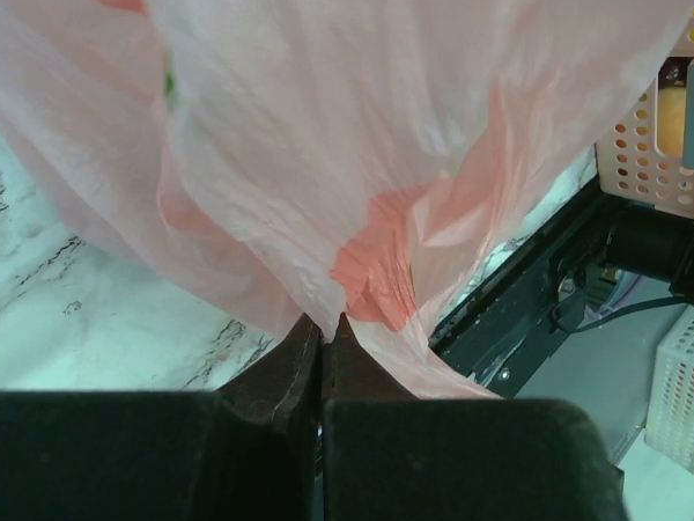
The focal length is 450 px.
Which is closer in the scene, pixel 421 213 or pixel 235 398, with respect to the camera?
pixel 235 398

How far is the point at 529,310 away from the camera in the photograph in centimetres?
38.7

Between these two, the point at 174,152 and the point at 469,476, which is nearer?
the point at 469,476

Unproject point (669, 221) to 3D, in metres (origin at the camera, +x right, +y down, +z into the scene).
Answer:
(0.277, -0.033, 0.387)

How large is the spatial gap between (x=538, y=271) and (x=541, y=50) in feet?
0.688

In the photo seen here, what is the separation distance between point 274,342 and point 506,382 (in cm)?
25.3

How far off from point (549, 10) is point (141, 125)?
0.183 meters

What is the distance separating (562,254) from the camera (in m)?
0.387

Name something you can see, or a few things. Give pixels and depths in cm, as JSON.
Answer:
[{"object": "plastic bag", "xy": [318, 129], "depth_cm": 17.6}, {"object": "basket", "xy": [644, 163], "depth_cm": 35.1}]

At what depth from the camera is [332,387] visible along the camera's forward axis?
8.4 centimetres

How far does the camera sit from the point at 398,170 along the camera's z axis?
0.197m

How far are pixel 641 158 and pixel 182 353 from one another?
35.8cm

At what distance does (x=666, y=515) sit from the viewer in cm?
184.3

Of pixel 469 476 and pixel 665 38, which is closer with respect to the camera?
pixel 469 476

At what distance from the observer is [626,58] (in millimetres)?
215

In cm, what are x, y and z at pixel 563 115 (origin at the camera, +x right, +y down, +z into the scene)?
(10.5, -7.0, 21.9)

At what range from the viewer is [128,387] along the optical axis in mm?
183

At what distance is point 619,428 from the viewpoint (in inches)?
27.60
